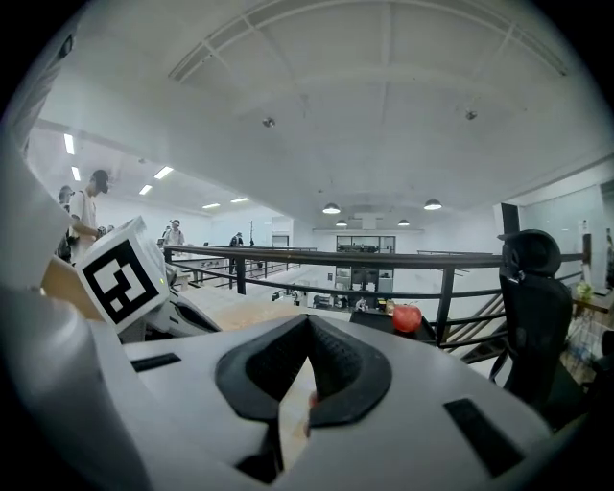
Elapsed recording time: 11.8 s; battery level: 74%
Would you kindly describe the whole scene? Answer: This is a wide fisheye view of a bright, white-ceilinged indoor space, seen from a gripper with dark jaws in the foreground. A dark railing runs across the middle, with a black office chair on the right and a few people standing on the left. A round red object sits near the railing, and lamps hang from the ceiling further back.
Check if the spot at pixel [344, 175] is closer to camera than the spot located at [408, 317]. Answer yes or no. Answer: No
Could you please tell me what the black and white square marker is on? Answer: The marker is on a white, box-shaped part at the left of the view.
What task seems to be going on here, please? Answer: The gripper seems to be holding or handling a thin, pale piece between its dark jaws, though the exact goal isn't clear.
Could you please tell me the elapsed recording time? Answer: The elapsed recording time is 11.8 s.
